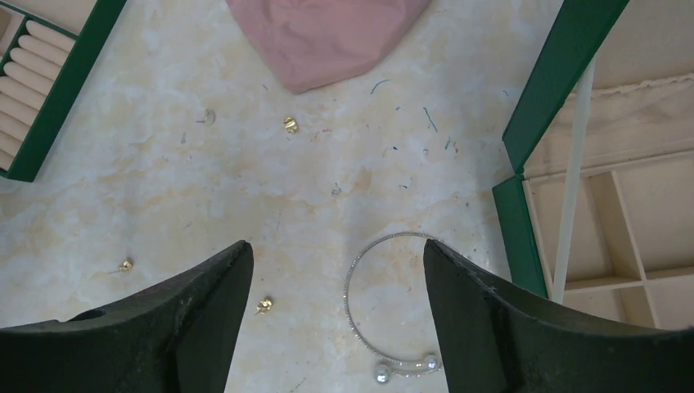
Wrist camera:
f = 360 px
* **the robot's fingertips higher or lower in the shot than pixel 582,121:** Lower.
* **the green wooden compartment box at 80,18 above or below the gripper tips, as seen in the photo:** Above.
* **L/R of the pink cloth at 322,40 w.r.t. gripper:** Left.
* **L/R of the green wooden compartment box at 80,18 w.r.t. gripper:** Left.
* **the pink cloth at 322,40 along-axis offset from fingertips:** 23 cm.
